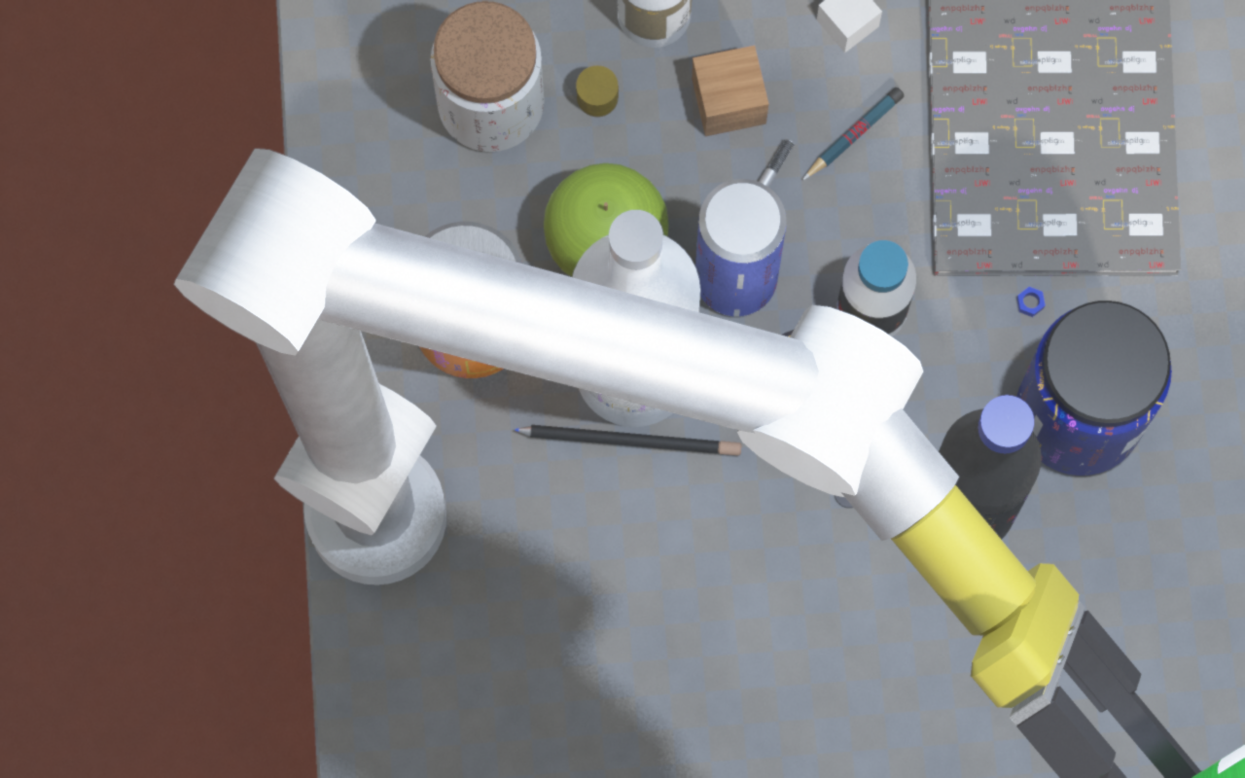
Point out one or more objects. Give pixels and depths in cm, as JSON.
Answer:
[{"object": "pencil", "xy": [856, 130], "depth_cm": 225.3}, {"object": "pen", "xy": [631, 440], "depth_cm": 220.4}]

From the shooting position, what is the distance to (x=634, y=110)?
2265 mm

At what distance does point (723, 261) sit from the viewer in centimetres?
211.2

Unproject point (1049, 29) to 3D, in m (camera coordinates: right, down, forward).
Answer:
(0.277, -0.233, 2.264)

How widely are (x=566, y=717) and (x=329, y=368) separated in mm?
486

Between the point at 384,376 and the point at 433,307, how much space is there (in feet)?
1.942

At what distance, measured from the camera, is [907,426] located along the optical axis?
1.732 metres

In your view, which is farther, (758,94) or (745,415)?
(758,94)

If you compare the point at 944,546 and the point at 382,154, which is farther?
the point at 382,154

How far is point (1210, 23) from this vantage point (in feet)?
7.478

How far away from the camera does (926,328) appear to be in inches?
87.80

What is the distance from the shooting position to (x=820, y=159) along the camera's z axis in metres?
2.249

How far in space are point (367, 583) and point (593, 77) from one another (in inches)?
14.08

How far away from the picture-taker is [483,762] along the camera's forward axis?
2.163 meters

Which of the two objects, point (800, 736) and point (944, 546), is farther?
point (800, 736)

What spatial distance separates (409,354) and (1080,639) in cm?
59.1

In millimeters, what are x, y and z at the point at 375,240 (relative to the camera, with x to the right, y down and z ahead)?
(-115, -69, 1628)

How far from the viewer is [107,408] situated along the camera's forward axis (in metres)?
3.082
